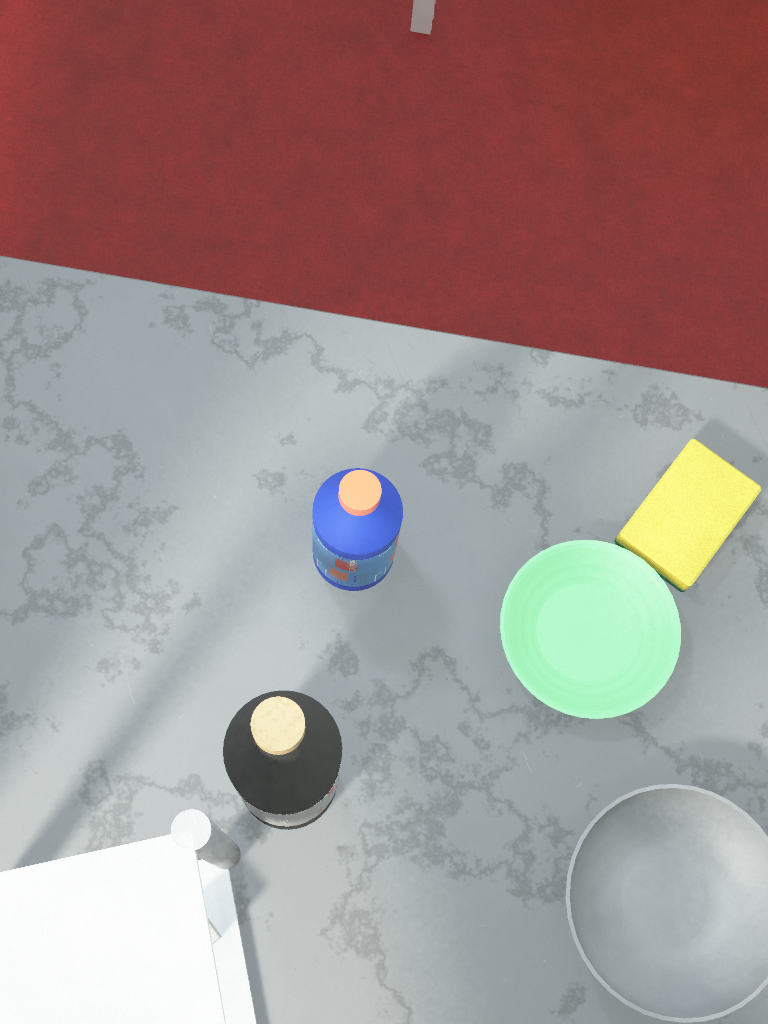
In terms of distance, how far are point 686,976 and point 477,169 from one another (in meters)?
1.551

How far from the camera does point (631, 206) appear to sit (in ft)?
7.176

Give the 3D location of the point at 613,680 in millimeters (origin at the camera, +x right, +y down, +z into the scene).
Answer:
(184, 135, 1025)

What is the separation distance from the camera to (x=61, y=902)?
68.1cm

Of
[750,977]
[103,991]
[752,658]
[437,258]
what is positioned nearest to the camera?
[103,991]

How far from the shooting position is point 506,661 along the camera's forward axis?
40.59 inches

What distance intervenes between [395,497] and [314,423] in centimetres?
16.9

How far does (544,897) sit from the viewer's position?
0.977m

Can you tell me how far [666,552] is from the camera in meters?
1.040

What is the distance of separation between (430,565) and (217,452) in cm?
20.2

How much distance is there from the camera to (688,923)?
973 mm

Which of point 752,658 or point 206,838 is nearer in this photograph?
point 206,838

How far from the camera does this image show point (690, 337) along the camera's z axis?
2.118 metres

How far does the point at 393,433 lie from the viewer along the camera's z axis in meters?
1.085

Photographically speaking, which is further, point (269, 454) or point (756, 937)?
point (269, 454)

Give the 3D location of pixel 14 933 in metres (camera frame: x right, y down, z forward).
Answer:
(-0.195, 0.222, 0.675)

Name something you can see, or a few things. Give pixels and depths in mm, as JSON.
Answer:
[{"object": "bottle", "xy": [284, 758], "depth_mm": 739}]

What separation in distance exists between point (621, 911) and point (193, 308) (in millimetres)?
607
